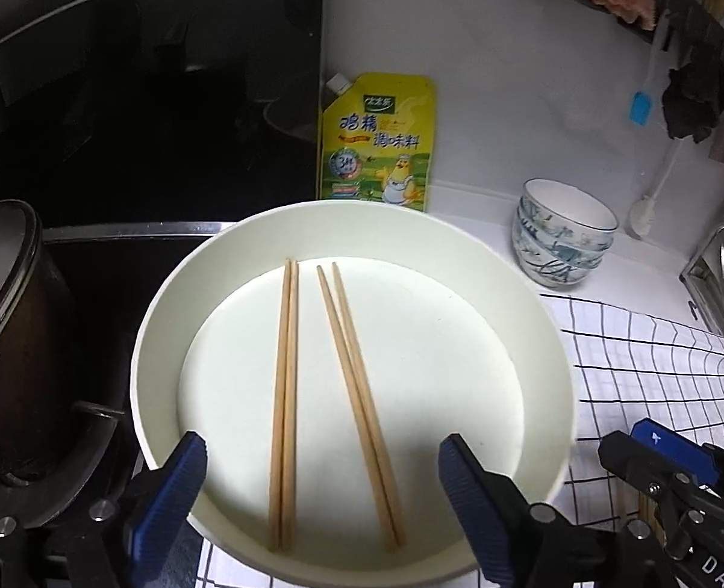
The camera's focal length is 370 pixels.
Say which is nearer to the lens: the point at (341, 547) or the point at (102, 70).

the point at (341, 547)

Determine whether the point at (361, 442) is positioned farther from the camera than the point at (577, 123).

no

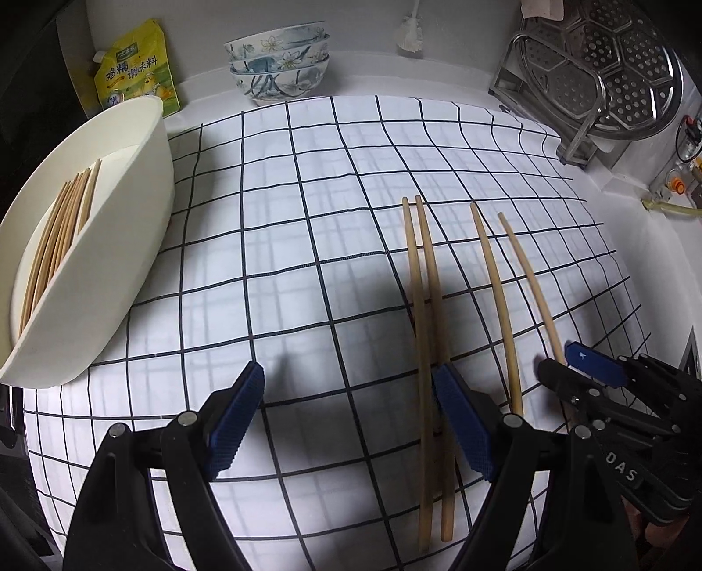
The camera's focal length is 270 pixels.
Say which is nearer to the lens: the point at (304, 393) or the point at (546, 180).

the point at (304, 393)

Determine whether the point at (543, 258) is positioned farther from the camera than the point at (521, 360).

yes

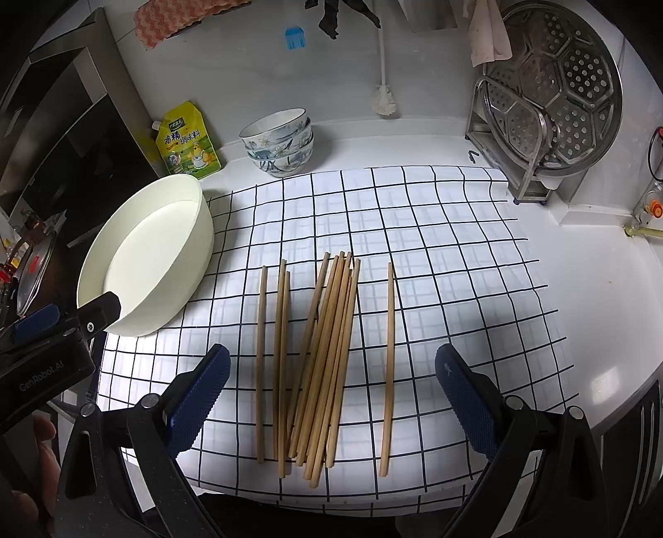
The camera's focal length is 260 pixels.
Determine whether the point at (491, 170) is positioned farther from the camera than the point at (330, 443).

yes

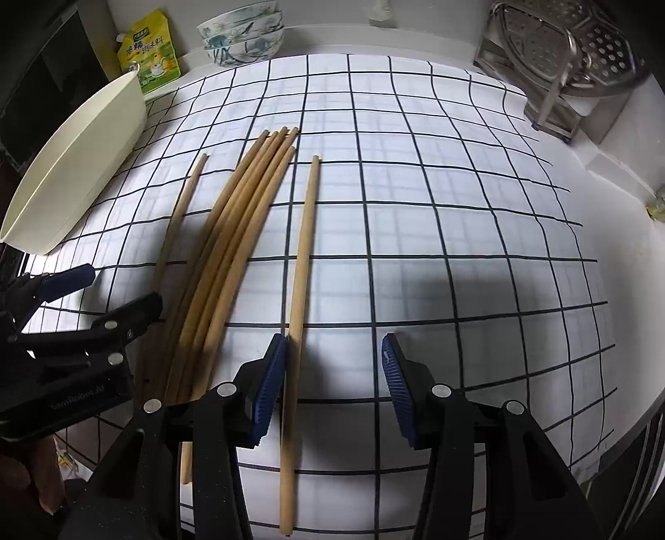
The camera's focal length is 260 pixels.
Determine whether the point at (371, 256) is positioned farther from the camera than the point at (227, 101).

no

